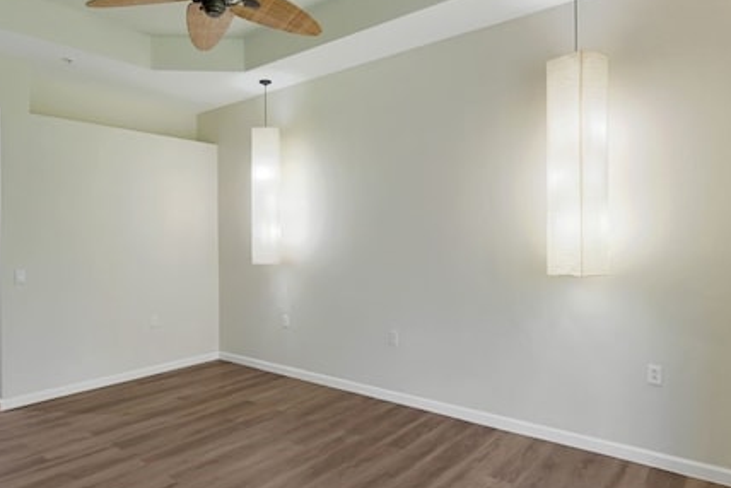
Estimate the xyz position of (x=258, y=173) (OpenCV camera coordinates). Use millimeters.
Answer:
(-1064, -697, 4651)

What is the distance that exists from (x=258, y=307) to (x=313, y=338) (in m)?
0.83

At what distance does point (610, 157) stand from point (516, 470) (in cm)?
200

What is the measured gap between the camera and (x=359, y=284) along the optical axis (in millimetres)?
4315

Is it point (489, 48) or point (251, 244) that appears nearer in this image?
point (489, 48)

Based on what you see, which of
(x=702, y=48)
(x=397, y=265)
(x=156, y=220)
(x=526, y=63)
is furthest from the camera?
(x=156, y=220)

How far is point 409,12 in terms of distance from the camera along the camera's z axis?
3.33 metres

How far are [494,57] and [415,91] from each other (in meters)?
0.66

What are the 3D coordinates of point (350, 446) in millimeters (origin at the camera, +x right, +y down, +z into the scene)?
(-109, 1361, 3217)

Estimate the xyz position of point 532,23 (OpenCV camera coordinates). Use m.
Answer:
(1.13, -1.52, 3.40)

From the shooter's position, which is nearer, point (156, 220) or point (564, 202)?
point (564, 202)

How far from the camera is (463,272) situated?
3.73 m

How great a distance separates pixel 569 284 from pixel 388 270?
1.43m

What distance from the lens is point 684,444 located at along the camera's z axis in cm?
292

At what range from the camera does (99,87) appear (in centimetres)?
469

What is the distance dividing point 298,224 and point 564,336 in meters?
2.60

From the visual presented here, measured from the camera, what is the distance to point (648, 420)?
3021 mm

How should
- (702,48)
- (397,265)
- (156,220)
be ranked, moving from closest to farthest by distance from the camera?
(702,48)
(397,265)
(156,220)

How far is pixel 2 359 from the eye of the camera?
3690mm

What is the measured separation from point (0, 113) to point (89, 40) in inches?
37.4

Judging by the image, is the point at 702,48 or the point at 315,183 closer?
the point at 702,48

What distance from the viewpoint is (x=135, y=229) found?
4689 mm

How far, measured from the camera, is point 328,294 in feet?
14.8
